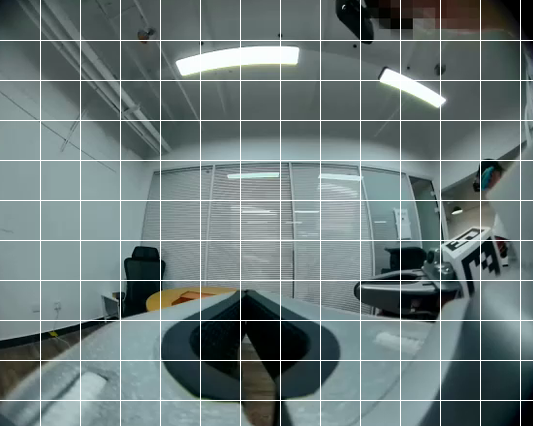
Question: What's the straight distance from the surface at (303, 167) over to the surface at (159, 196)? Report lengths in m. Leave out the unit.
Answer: 2.26

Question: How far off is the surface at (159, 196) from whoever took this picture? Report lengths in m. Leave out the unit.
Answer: 1.95

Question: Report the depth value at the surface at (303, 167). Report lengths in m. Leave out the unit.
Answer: 2.10

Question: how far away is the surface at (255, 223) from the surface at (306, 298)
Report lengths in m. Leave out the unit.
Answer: 1.16

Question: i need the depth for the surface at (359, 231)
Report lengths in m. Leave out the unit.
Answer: 1.87

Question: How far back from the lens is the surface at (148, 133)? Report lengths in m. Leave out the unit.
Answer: 1.67

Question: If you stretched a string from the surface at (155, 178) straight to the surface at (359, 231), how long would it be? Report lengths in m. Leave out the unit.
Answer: 3.24

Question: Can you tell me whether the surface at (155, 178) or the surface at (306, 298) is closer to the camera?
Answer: surface at (306, 298)

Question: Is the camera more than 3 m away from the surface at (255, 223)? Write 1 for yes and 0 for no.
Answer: 0

